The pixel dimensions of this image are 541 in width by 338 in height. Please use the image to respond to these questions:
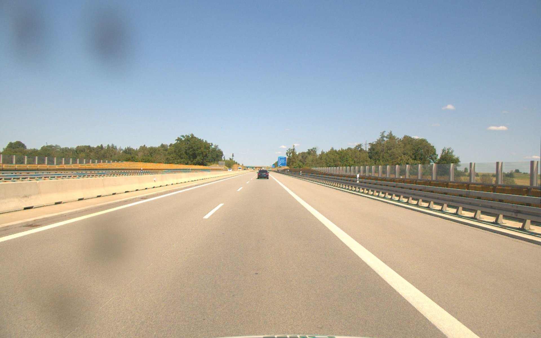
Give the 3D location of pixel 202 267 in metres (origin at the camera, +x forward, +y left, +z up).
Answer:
(7.09, 1.13, -1.50)

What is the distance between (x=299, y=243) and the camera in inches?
371

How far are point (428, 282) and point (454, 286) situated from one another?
14.8 inches

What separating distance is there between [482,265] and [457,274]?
860 mm

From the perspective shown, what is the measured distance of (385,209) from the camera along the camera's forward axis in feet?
58.0

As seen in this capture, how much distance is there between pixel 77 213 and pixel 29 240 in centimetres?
566

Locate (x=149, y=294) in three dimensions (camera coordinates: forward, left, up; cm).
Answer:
(551, 152, -148)

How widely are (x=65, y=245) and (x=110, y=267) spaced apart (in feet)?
7.89

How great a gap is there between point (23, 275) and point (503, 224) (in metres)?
11.4

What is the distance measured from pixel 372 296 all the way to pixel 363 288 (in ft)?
1.30

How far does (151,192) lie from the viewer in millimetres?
25576

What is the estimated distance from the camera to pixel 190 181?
1699 inches

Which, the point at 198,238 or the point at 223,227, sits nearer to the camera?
the point at 198,238

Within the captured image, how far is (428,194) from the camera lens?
1806 cm

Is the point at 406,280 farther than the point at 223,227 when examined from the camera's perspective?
No

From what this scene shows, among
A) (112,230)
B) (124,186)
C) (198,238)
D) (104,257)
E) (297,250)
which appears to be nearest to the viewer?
(104,257)

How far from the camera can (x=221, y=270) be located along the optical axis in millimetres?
6881

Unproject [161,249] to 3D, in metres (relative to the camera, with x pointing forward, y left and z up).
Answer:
(8.60, 2.16, -1.49)

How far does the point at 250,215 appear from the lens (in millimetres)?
14754

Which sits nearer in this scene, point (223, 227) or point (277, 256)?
point (277, 256)

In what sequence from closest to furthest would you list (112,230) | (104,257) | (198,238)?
(104,257)
(198,238)
(112,230)

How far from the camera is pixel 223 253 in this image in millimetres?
8313

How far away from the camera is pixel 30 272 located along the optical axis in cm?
653
